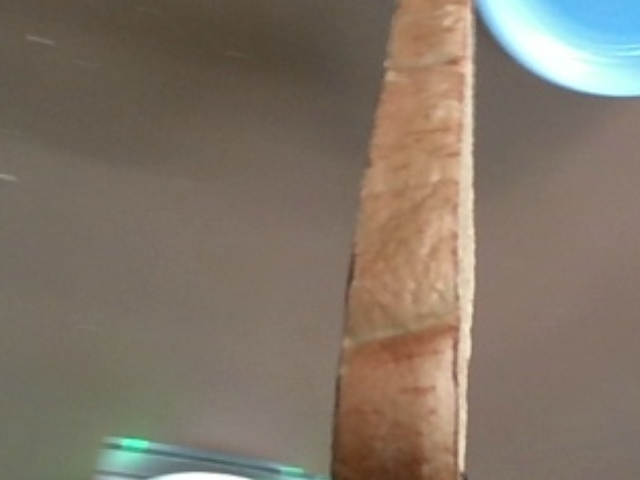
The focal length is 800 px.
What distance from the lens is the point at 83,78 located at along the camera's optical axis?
481 mm

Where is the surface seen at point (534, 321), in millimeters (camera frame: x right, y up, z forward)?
(167, -64, 606)

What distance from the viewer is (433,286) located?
0.387 ft

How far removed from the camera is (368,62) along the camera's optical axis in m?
0.469

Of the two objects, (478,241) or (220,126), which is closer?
(220,126)

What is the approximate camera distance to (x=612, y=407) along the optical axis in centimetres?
67.3

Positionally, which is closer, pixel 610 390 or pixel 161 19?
pixel 161 19

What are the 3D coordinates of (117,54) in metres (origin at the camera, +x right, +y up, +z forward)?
(-0.112, 0.105, 0.471)

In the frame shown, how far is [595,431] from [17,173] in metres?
0.512

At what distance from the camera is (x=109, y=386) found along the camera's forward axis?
0.651 meters

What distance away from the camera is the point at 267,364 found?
0.635m

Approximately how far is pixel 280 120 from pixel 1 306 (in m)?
0.249

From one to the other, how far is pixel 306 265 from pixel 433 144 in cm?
43.7

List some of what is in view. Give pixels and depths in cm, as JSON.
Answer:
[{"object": "toast", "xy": [407, 310], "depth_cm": 11.7}]

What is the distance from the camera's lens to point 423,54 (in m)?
0.152

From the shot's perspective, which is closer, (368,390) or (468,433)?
(368,390)

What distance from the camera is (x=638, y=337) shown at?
61.8 centimetres

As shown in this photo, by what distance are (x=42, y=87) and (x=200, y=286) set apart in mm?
172
